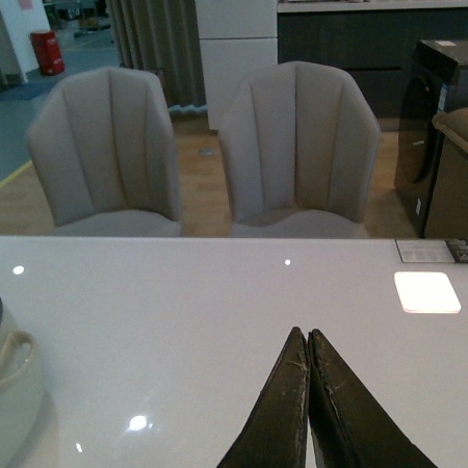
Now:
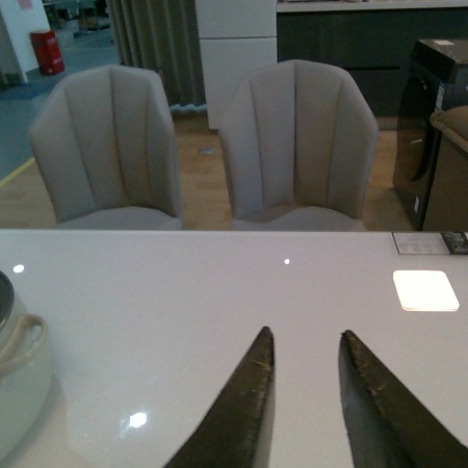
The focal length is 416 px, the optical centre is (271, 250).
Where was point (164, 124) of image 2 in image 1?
[163, 126]
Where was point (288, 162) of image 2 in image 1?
[289, 165]
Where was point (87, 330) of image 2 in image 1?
[82, 341]
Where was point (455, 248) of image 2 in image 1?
[459, 256]
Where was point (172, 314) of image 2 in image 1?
[169, 325]
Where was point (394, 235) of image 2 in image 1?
[397, 242]
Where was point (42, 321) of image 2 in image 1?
[31, 339]
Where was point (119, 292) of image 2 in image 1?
[115, 302]
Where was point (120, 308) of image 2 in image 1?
[116, 318]
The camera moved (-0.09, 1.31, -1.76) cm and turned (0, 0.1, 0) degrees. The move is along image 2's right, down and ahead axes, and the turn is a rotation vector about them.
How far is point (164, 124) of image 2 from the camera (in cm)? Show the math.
Same point in image 1: (163, 126)
Lens distortion: small
With the camera's turn undone = (163, 126) rotated by (0, -0.1, 0) degrees = (162, 126)
Shift in x = 162 − 164 = -2 px, too small to triangulate
Depth by eye ≈ 123.1 cm
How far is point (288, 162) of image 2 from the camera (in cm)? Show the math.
Same point in image 1: (289, 165)
Lens distortion: small
With the camera's turn undone = (289, 165) rotated by (0, -0.1, 0) degrees = (288, 165)
Shift in y = 165 − 162 = 3 px, too small to triangulate
Depth by eye ≈ 134.9 cm
